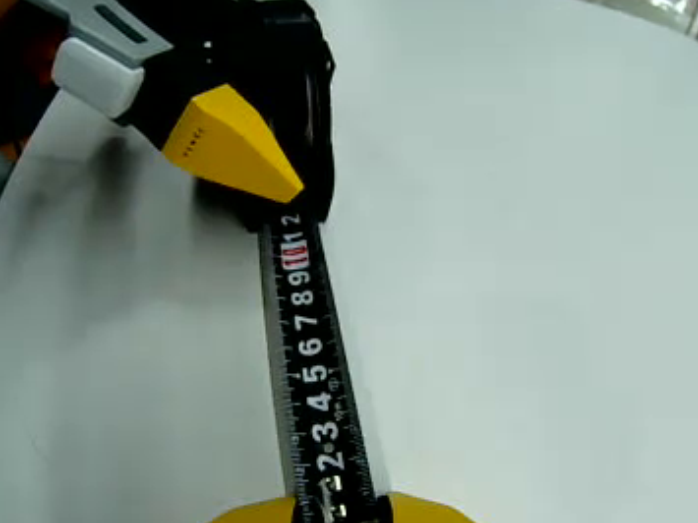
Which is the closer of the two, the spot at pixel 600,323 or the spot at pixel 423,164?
the spot at pixel 600,323
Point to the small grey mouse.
I'd need a view that shows the small grey mouse, and this one doesn't.
